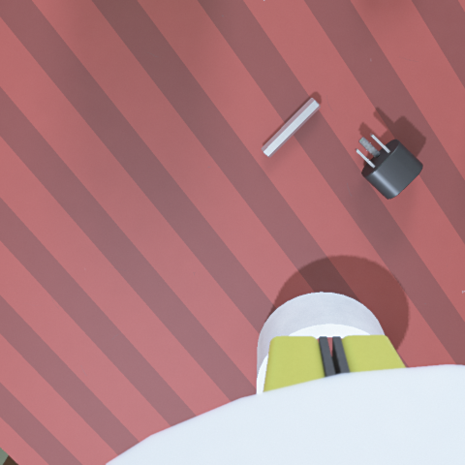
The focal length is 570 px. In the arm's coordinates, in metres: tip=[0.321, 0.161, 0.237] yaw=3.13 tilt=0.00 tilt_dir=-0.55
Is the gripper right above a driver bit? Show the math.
Driver bit: pixel (291, 127)
Where the gripper would land: (279, 124)
Gap right in the image ≈ 0.007 m
Gap up in the image ≈ -0.001 m
Image right, in the arm's axes = (cos(yaw), sin(yaw)) = (cos(3.13), sin(3.13)) = (-1.000, 0.012)
Image up, in the arm's axes = (-sin(yaw), cos(yaw)) = (-0.012, -1.000)
Move = gap right × image right + gap up × image up = 0.007 × (-1.000, 0.012) + (-0.001) × (-0.012, -1.000) = (-0.007, 0.001) m
New position = tip + move = (0.321, 0.161) + (-0.007, 0.001) = (0.314, 0.162) m
Length of the move = √((-0.007)² + 0.001²) = 0.007 m
Lined up (within 0.02 m)? 0.007 < 0.02, so yes
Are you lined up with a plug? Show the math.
Plug: pixel (389, 167)
Where the gripper would land: (279, 124)
Gap right in the image ≈ 0.066 m
Gap up in the image ≈ -0.024 m
Image right, in the arm's axes = (cos(yaw), sin(yaw)) = (cos(3.13), sin(3.13)) = (-1.000, 0.012)
Image up, in the arm's axes = (-sin(yaw), cos(yaw)) = (-0.012, -1.000)
Move = gap right × image right + gap up × image up = 0.066 × (-1.000, 0.012) + (-0.024) × (-0.012, -1.000) = (-0.066, 0.025) m
New position = tip + move = (0.321, 0.161) + (-0.066, 0.025) = (0.255, 0.186) m
Length of the move = √((-0.066)² + 0.025²) = 0.071 m
Lined up (within 0.02 m)? 0.071 ≥ 0.02, so no
